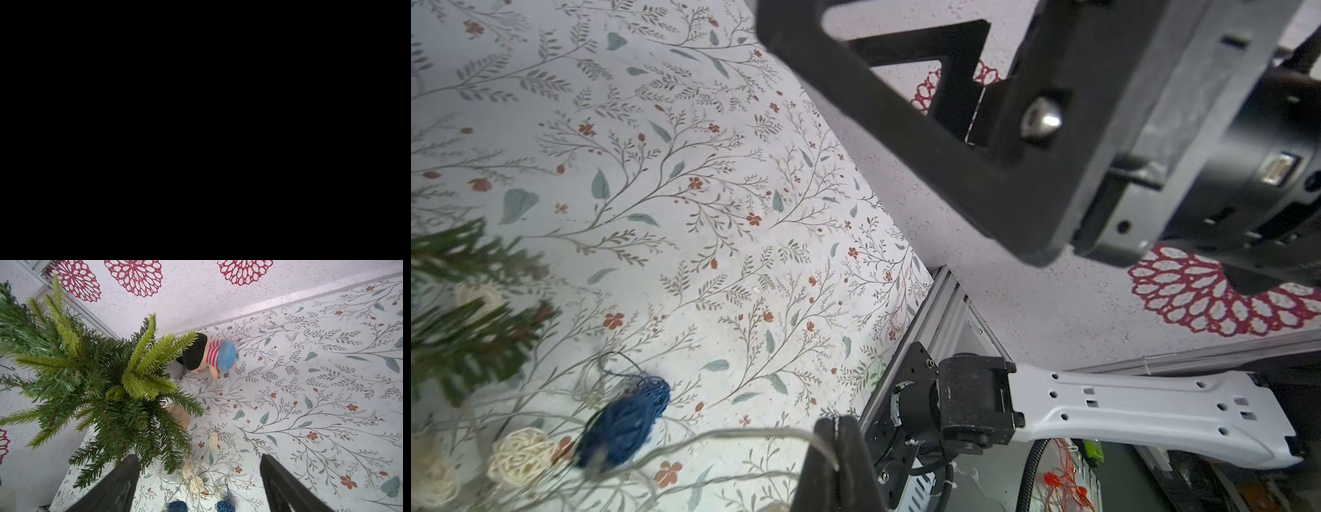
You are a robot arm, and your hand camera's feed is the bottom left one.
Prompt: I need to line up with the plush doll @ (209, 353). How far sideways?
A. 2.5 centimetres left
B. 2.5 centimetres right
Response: B

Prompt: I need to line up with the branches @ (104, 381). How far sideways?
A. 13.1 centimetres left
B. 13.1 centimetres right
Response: A

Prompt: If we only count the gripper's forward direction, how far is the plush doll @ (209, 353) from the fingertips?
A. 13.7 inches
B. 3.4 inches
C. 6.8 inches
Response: A

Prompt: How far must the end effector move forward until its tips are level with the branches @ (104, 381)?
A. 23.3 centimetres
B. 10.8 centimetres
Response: B

